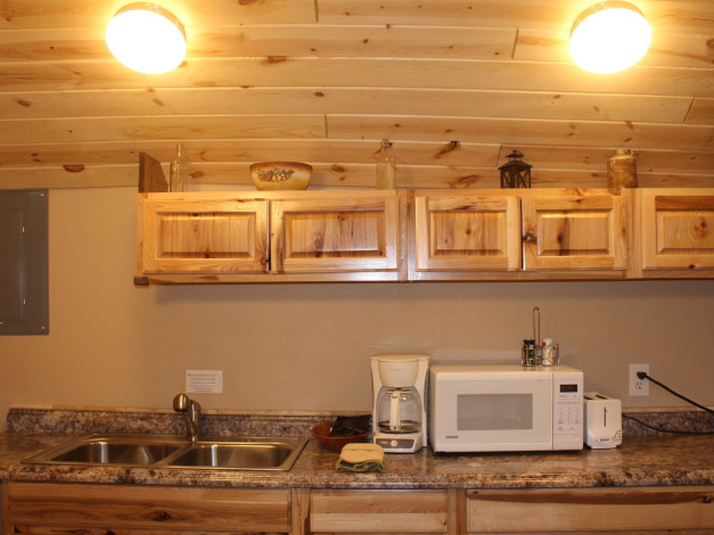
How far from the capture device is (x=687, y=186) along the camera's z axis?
2153 mm

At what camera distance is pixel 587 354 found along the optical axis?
7.35 ft

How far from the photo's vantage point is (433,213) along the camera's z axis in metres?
1.94

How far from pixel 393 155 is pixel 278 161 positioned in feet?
1.52

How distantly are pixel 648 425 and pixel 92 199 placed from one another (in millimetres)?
2651

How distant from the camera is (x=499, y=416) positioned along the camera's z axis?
6.15ft

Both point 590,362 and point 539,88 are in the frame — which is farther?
point 590,362

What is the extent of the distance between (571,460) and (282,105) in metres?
1.66

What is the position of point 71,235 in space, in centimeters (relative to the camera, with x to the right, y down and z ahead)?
(-128, -15, 243)

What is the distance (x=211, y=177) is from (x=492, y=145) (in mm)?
1203

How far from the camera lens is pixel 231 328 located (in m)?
2.37

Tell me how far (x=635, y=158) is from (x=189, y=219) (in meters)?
1.79

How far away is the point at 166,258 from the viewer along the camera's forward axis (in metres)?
2.01

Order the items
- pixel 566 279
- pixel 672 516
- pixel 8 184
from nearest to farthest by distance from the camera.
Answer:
1. pixel 672 516
2. pixel 566 279
3. pixel 8 184

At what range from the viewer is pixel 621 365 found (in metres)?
2.23

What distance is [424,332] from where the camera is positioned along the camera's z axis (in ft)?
7.52

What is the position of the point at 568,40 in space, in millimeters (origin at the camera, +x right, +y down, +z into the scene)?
(697, -747, 1676)

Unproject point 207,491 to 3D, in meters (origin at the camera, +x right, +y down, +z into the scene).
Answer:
(-0.49, 0.74, 1.76)

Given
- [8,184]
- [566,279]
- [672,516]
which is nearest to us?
[672,516]

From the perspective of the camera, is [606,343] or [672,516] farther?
[606,343]

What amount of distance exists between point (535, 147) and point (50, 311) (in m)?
2.23

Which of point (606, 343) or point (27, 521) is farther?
point (606, 343)

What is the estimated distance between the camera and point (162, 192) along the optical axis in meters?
2.06
